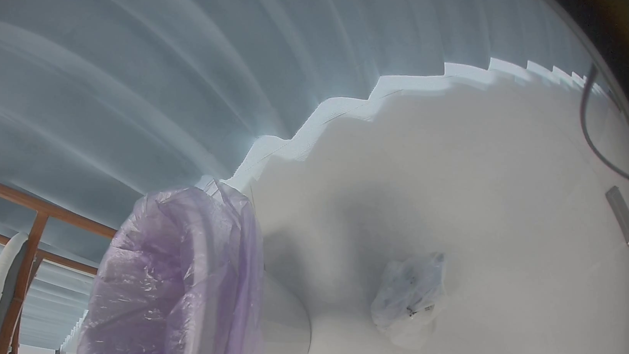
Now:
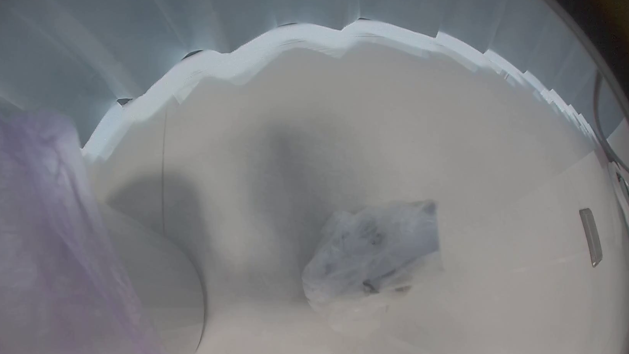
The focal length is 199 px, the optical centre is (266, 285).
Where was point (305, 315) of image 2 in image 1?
[374, 337]
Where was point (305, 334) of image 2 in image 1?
[375, 350]
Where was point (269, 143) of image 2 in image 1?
[337, 215]
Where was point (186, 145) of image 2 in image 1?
[275, 219]
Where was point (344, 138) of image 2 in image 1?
[390, 203]
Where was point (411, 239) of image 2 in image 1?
[430, 278]
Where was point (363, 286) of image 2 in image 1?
[407, 310]
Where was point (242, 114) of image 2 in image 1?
[312, 193]
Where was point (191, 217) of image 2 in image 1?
[288, 273]
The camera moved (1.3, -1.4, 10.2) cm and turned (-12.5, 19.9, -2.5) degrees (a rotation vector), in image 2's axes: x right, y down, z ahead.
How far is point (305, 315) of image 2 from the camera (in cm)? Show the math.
Match in image 1: (374, 337)
Lens distortion: too large to triangulate
Depth by eye ≈ 19.2 cm
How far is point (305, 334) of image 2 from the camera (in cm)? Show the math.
Match in image 1: (375, 350)
Lens distortion: too large to triangulate
Depth by eye ≈ 19.0 cm
